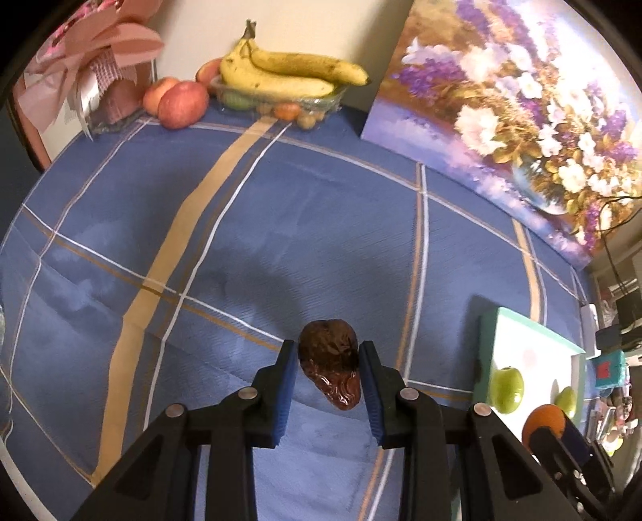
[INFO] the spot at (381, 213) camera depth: 253 millimetres
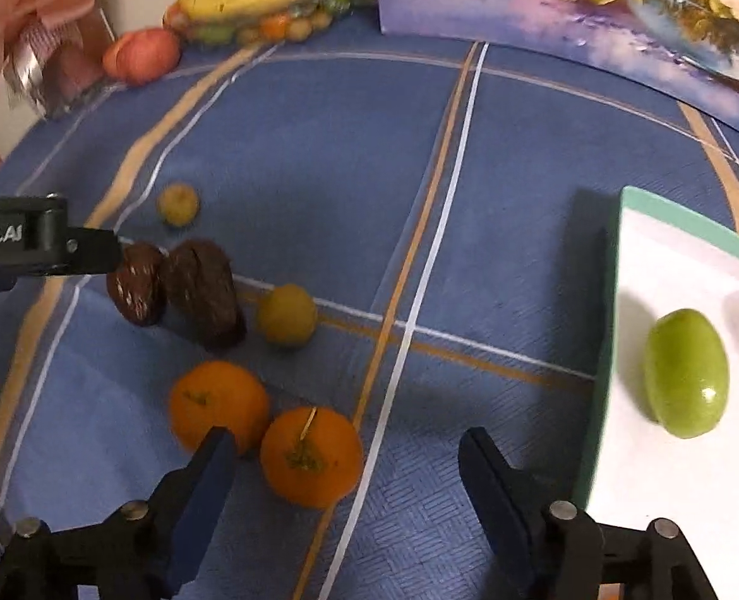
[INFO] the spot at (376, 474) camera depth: 135 millimetres
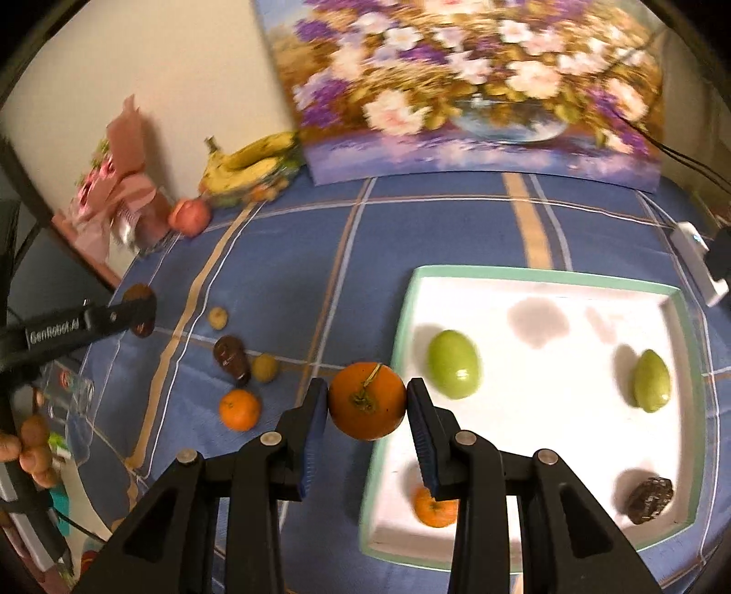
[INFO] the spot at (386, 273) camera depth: 283 millimetres
